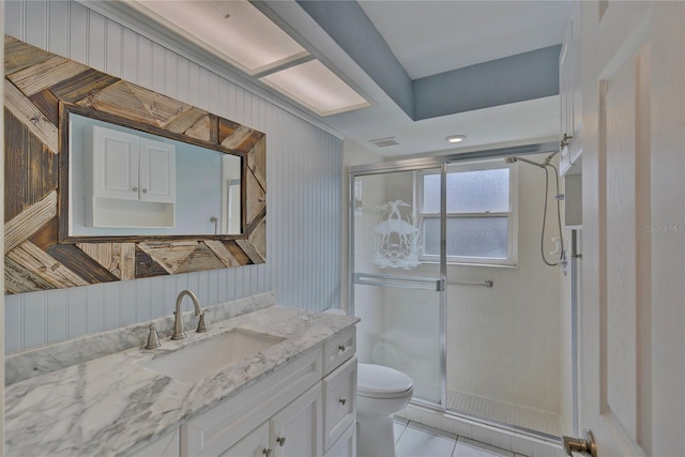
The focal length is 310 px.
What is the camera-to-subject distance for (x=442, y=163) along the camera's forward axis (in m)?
2.35

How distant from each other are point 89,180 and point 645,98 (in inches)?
56.0

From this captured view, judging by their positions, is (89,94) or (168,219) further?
(168,219)

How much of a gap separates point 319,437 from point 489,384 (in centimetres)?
201

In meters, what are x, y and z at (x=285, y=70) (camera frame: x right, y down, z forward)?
(-0.28, -0.77, 1.54)

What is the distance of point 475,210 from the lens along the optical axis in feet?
9.14

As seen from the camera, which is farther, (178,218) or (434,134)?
(434,134)

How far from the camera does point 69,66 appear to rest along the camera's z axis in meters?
1.01

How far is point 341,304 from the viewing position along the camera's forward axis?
2.59 m

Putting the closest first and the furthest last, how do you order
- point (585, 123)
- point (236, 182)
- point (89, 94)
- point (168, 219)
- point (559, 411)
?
point (585, 123), point (89, 94), point (168, 219), point (236, 182), point (559, 411)

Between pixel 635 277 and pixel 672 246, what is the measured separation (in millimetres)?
116

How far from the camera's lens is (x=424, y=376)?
2494 mm

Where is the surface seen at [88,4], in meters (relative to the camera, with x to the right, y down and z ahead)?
(-0.84, -0.74, 1.04)

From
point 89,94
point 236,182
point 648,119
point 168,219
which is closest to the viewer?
point 648,119

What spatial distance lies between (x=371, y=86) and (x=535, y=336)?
7.59ft

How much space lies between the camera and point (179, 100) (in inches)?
52.6

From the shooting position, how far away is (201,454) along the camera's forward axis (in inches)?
32.2

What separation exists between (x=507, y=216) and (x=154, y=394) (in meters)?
2.69

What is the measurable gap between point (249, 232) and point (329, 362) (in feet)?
2.53

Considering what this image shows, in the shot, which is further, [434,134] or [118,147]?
[434,134]

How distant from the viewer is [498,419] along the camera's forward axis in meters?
2.38

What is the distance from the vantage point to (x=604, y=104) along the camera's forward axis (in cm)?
58

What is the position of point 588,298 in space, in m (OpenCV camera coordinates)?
(0.53, 0.15, 0.68)
